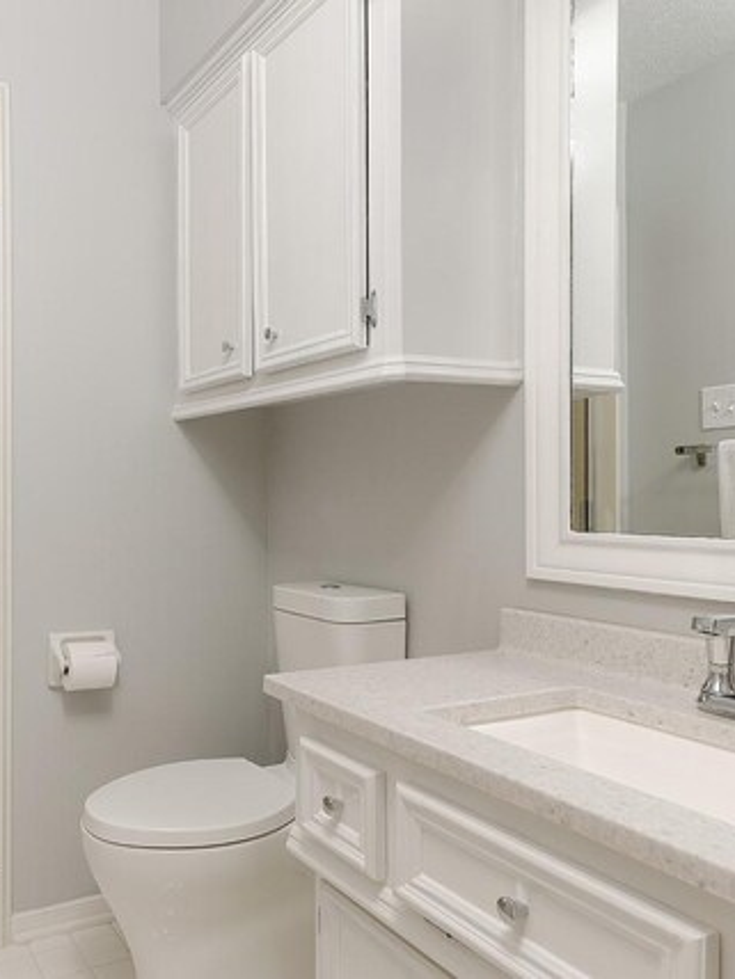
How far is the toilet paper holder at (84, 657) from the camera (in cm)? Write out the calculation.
Edge pixels: (49, 661), (120, 661)
Real size ≈ 18.4 cm
Size in the image = 120 − 49 = 71 px
Focal length ≈ 840 px
Distance = focal length × real size ÷ size in the image = 840 × 18.4 ÷ 71 = 217.7 cm
